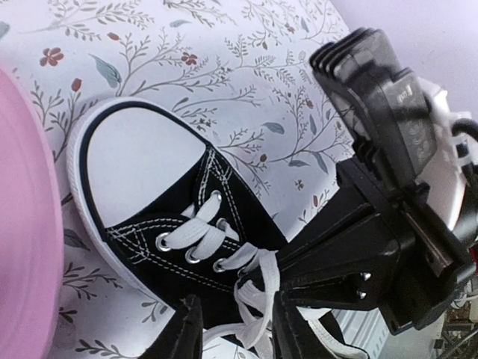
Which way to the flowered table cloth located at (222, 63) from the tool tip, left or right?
left

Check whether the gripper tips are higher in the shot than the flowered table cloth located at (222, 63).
no

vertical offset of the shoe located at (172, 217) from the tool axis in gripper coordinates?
up 24 millimeters

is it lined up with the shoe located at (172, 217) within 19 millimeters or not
no

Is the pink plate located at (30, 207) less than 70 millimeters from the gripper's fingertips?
no

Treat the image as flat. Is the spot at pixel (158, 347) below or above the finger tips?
below

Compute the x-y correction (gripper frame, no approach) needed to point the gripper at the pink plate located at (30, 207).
left 101 millimeters, up 32 millimeters

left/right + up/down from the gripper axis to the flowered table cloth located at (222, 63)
left 13 millimeters, up 87 millimeters

